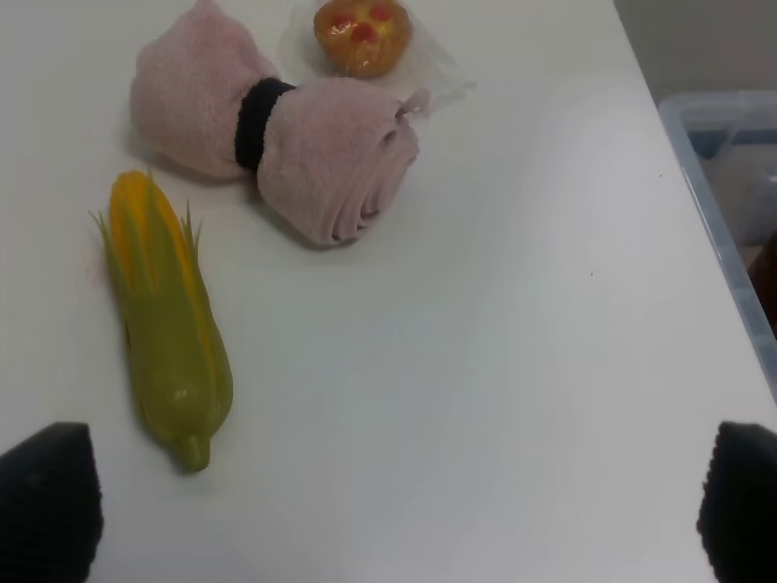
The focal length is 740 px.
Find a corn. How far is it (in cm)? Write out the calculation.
Pixel: (164, 318)
Edges: (124, 330), (211, 310)
Span in pixels = sqrt((211 - 124)^2 + (330 - 310)^2) = 89 px
Real span: about 4.6 cm
Depth = focal length * real span / span in pixels = 740 * 4.6 / 89 = 38.2 cm
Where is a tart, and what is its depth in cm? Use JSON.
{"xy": [362, 34], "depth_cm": 53.4}
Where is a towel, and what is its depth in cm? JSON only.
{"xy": [281, 135], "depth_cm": 43.3}
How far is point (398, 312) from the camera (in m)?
0.445
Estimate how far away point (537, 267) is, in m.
0.470
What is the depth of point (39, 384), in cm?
40.9
